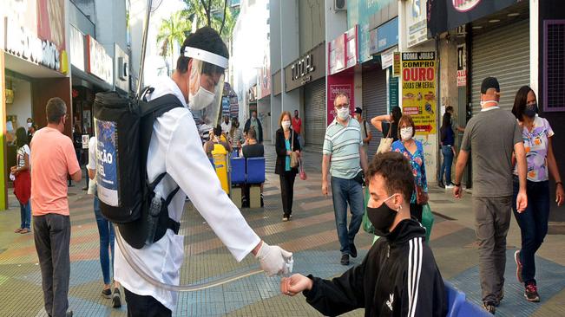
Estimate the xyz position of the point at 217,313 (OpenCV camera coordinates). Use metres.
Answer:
(-0.59, 1.41, 5.83)

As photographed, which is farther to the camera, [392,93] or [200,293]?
[392,93]

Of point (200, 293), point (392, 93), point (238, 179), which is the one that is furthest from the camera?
point (392, 93)

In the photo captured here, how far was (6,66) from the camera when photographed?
17.2m

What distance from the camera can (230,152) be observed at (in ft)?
45.0

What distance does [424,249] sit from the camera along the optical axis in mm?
2504

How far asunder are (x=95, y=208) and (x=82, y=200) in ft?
30.8

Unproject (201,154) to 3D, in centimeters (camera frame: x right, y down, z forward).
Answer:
(-36, -2, 281)

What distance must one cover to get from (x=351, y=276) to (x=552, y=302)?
12.4 feet

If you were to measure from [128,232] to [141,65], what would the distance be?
0.95m

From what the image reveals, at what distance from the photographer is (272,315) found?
5.72 m

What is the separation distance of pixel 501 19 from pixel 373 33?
7.35 meters

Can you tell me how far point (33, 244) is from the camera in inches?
371

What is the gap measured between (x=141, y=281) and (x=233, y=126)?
16539 millimetres

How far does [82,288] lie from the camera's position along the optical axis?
6.85 m

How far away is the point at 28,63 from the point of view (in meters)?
16.6

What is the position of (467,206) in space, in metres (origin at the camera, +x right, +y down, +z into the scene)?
(3.43, 0.89, 11.87)

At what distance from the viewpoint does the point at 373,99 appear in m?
23.0

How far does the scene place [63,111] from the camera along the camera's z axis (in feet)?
18.4

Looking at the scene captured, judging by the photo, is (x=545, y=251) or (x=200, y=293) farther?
(x=545, y=251)

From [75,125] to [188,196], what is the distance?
22270mm

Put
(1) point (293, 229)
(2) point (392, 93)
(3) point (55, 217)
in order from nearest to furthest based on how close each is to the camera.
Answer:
(3) point (55, 217)
(1) point (293, 229)
(2) point (392, 93)

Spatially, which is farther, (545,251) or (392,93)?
(392,93)
